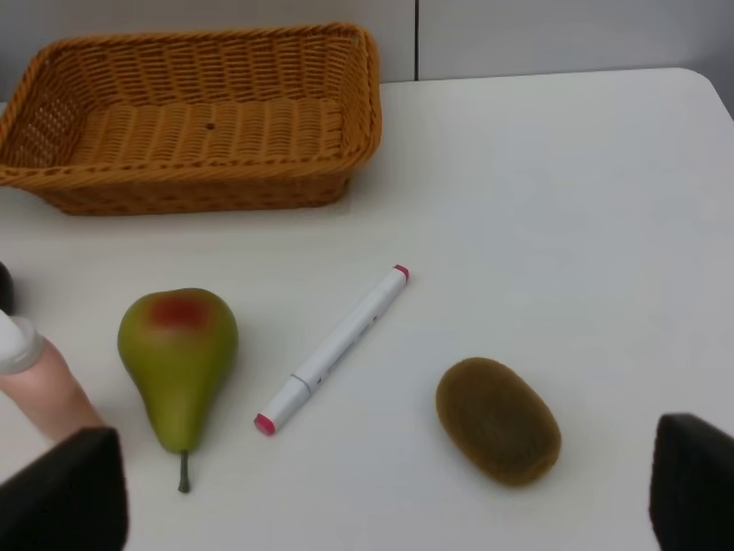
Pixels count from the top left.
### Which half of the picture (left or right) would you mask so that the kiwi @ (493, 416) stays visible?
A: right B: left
B

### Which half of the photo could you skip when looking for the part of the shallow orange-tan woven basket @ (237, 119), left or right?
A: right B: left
A

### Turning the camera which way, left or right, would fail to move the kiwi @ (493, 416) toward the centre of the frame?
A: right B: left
B

